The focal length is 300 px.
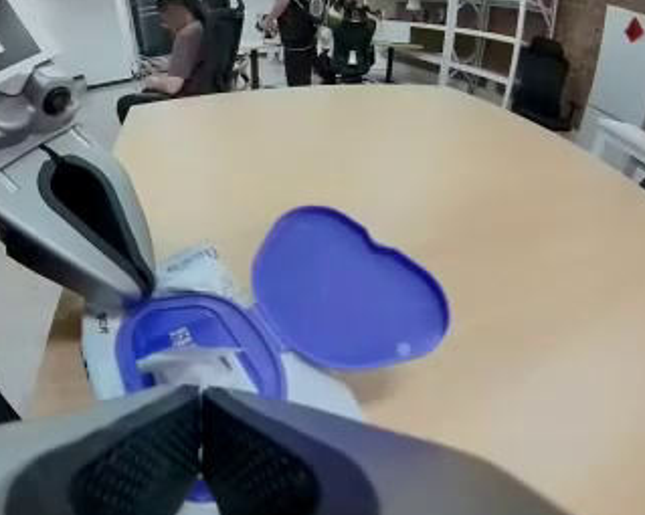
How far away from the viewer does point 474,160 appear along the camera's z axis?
0.495 metres

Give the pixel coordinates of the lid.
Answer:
(352, 289)

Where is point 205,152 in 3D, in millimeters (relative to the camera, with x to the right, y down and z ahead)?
(-172, -164, 426)

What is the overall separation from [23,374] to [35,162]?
123.9 cm

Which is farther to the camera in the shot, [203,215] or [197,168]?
[197,168]

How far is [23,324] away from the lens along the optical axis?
867 mm

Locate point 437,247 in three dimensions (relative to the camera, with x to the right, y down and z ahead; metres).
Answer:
(0.111, -0.009, 0.308)

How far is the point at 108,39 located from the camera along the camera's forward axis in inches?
151.23

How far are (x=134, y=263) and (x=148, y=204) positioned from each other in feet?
0.630

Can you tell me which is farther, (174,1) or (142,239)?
(174,1)

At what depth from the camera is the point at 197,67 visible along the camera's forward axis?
132.0 cm

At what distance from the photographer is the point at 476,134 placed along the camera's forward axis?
1.998 feet

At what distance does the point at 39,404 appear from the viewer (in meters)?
0.131

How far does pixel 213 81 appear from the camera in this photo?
1425 mm

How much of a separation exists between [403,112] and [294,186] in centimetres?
45.3

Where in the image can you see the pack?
(189, 267)

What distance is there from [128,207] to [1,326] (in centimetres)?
145.3

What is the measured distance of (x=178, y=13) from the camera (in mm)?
1159

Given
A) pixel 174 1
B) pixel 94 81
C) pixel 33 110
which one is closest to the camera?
pixel 33 110
